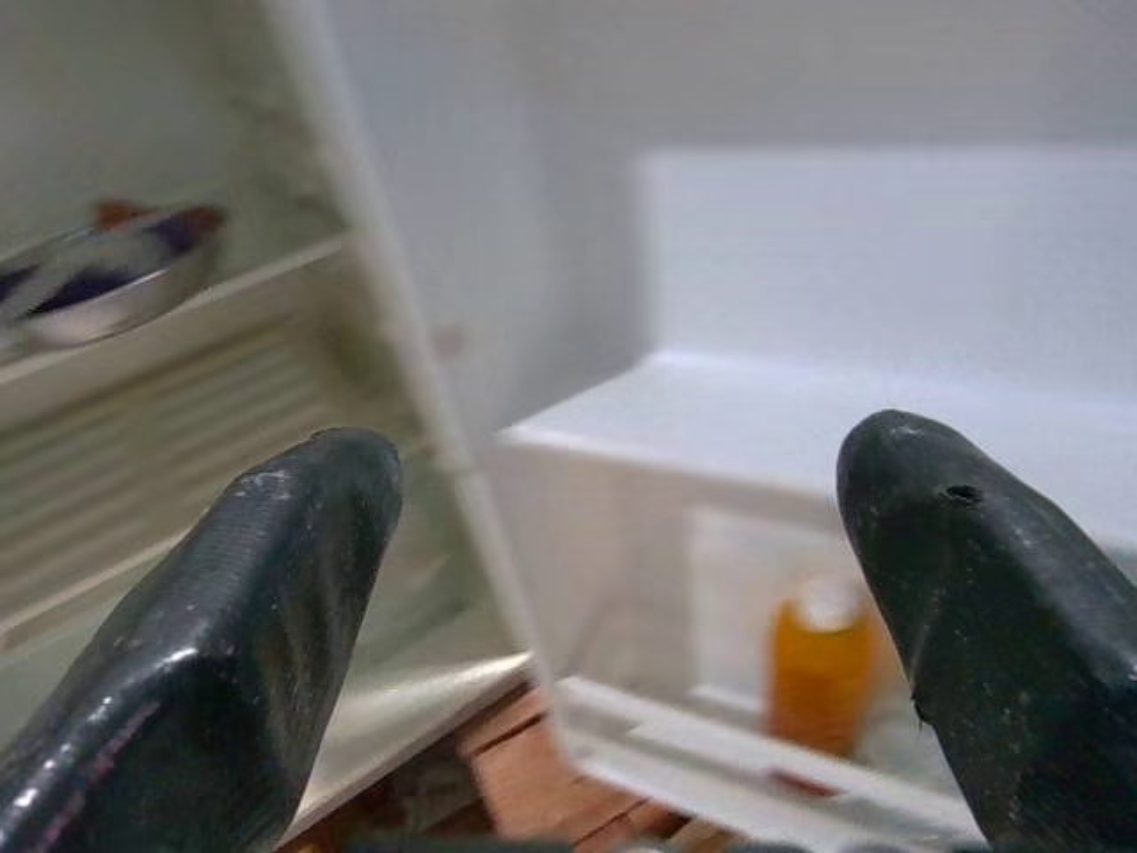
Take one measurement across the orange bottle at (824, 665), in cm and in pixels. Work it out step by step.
Physical size ~ 5.7 cm
Endpoints: (771, 664), (872, 667)
Size in pixels = sqrt((872 - 771)**2 + (667 - 664)**2) = 101 px
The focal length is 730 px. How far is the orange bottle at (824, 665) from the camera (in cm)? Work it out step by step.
Depth = focal length * physical size / size in pixels = 730 * 5.7 / 101 = 41.2 cm
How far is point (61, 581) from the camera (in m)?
0.506
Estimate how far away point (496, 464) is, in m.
0.370
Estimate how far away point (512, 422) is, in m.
0.367
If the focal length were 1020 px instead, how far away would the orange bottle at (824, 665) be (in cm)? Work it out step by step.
Depth = focal length * physical size / size in pixels = 1020 * 5.7 / 101 = 57.6 cm
